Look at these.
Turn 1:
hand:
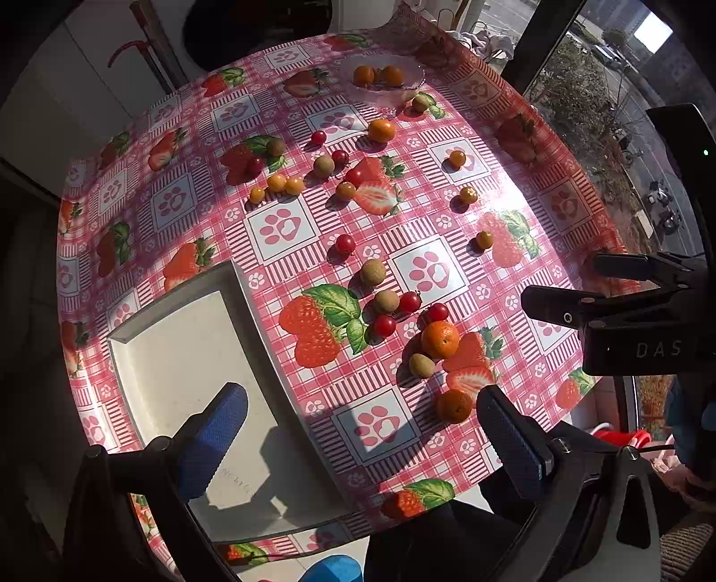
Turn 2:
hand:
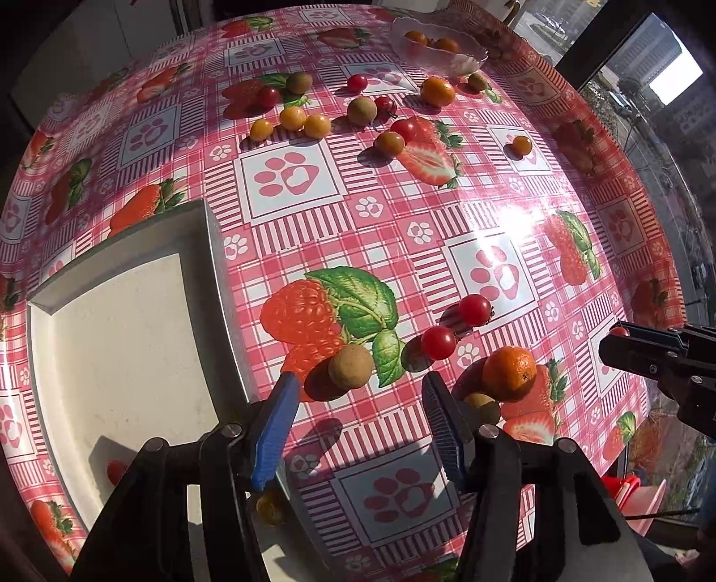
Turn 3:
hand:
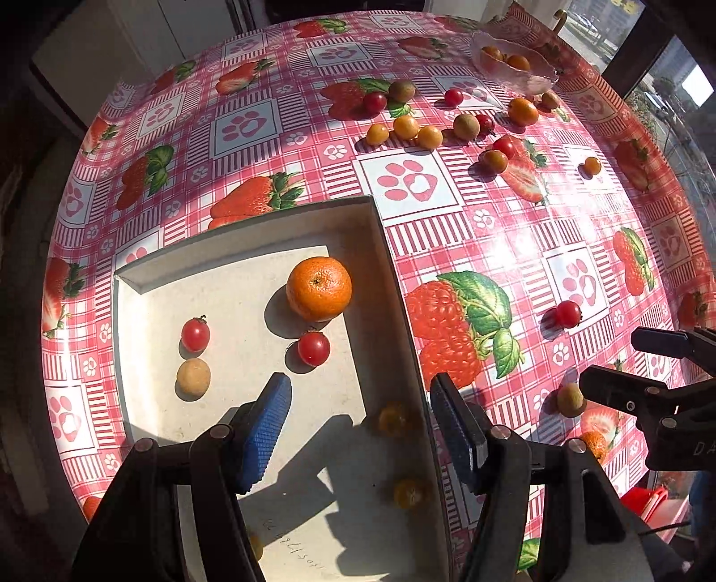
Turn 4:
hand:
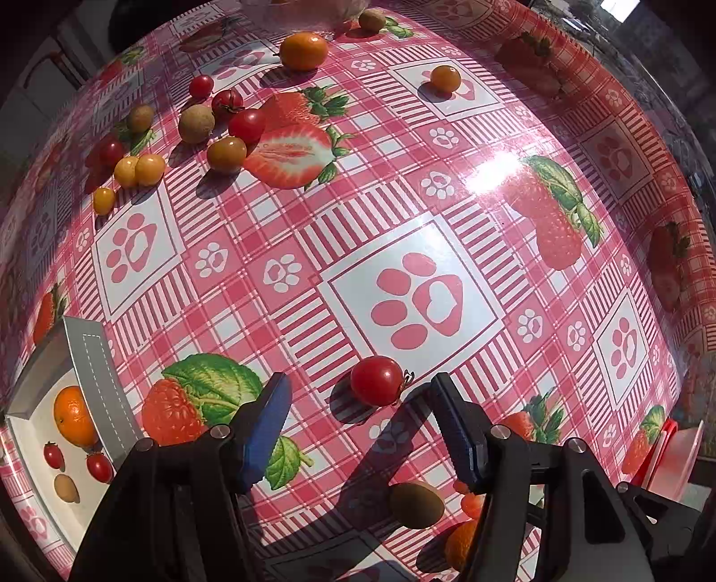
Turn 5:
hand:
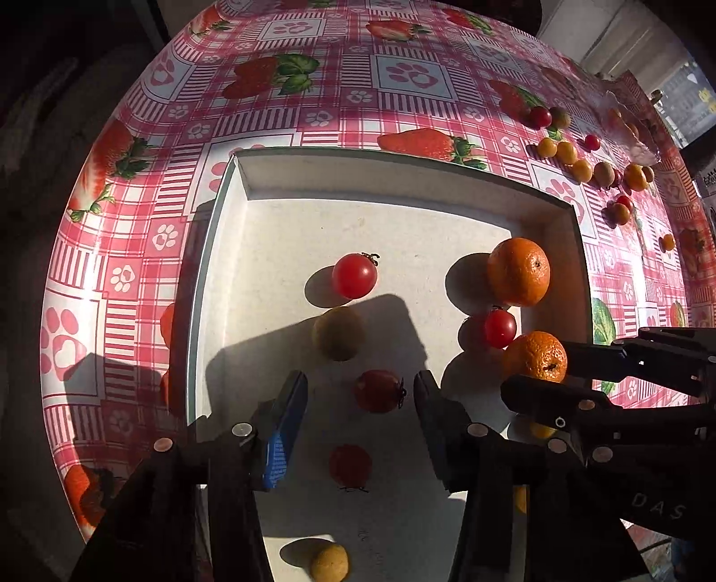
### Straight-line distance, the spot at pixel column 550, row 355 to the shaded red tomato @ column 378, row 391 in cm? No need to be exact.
about 9cm

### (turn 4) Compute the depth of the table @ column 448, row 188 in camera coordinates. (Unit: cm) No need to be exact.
about 14cm

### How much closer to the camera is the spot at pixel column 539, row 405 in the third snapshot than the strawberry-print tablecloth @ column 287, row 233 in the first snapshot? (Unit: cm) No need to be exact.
13cm

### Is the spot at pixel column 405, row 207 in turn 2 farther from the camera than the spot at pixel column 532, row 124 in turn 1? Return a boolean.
false

